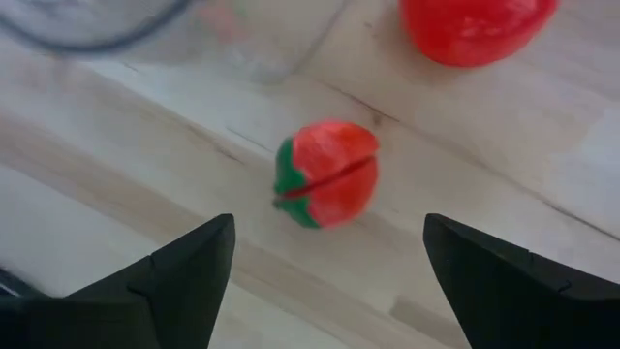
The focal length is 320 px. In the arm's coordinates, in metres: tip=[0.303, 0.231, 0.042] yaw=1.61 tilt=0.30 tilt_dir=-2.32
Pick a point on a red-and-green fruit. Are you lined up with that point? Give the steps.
Red-and-green fruit: at (325, 174)
Where the gripper would land: (342, 216)
Error right in the picture ~ -0.006 m
Error up in the picture ~ 0.017 m
Picture right, in the arm's axes = (cos(yaw), sin(yaw)) = (cos(1.61), sin(1.61)) = (-0.039, 0.999)
Picture up, in the arm's axes = (-sin(yaw), cos(yaw)) = (-0.999, -0.039)
Move = error right * picture right + error up * picture up = -0.006 * (-0.039, 0.999) + 0.017 * (-0.999, -0.039) = (-0.017, -0.007) m
New position = tip + move = (0.303, 0.231) + (-0.017, -0.007) = (0.286, 0.224) m
Distance to move = sqrt((-0.017)**2 + (-0.007)**2) = 0.018 m
Lined up (within 0.02 m)? 0.018 < 0.02, so yes
